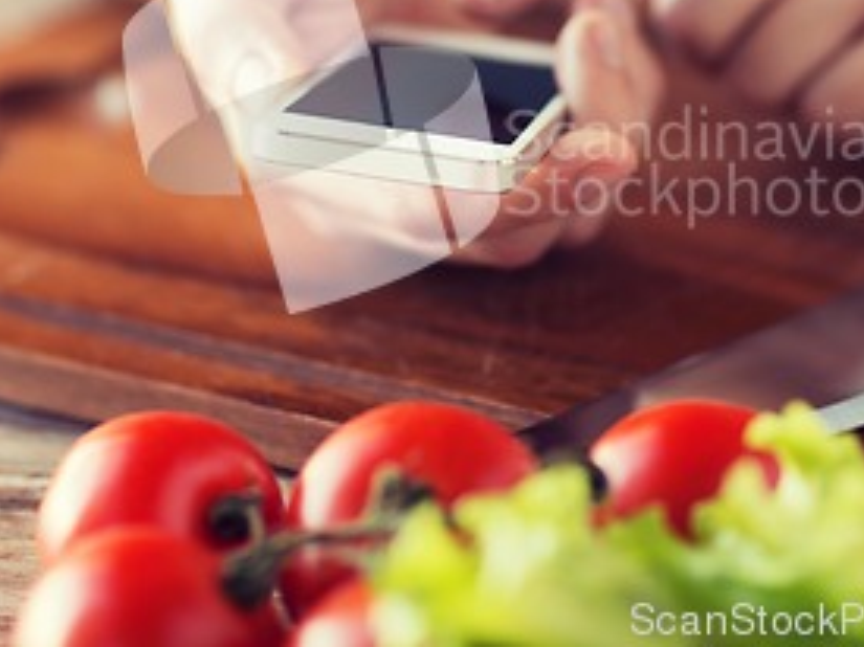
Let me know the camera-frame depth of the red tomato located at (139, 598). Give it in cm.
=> 58
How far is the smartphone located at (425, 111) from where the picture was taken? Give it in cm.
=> 75
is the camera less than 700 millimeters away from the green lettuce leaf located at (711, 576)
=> Yes.
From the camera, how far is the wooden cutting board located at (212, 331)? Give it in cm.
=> 78
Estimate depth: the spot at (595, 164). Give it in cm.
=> 75
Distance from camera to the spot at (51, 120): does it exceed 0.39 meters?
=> Yes.
